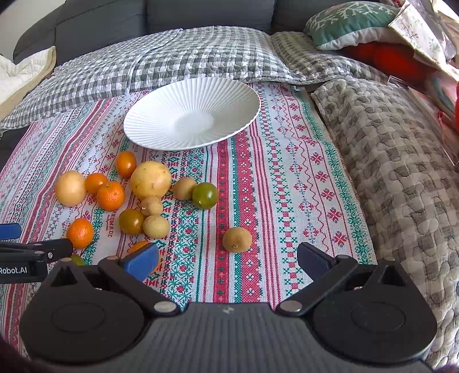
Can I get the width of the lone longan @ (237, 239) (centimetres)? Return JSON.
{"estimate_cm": 2.9}
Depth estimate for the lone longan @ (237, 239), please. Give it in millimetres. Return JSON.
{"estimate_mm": 192}
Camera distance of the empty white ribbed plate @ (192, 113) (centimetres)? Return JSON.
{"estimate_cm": 34.5}
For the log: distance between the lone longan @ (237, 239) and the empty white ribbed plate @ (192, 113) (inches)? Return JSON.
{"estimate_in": 9.7}
